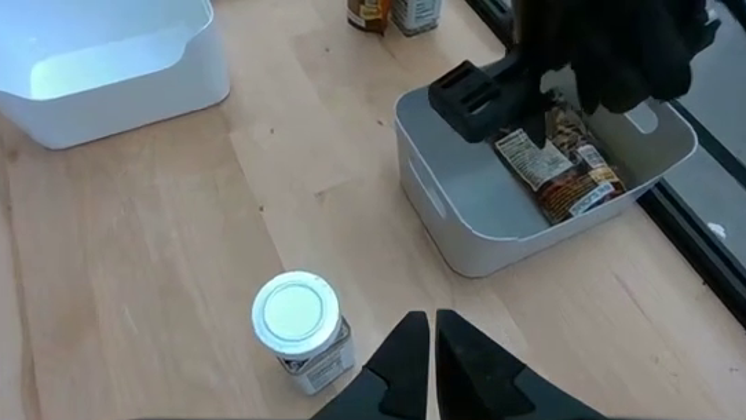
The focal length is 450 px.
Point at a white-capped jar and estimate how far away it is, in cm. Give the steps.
Location: (299, 324)
Opposite edges: (273, 351), (338, 303)
Apparent span = √((338 − 273)² + (351 − 303)²) = 81 px
Real span ≈ 4.0 cm
Distance = focal length × real span ÷ apparent span = 450 × 4.0 ÷ 81 = 22.2 cm
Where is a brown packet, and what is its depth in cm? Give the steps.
Location: (566, 171)
Opposite edges: (529, 184), (594, 141)
Apparent span = √((594 − 529)² + (184 − 141)²) = 78 px
Real span ≈ 6.7 cm
Distance = focal length × real span ÷ apparent span = 450 × 6.7 ÷ 78 = 38.7 cm
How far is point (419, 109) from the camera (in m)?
0.333
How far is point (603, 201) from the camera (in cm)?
34.3
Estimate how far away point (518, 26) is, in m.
0.269
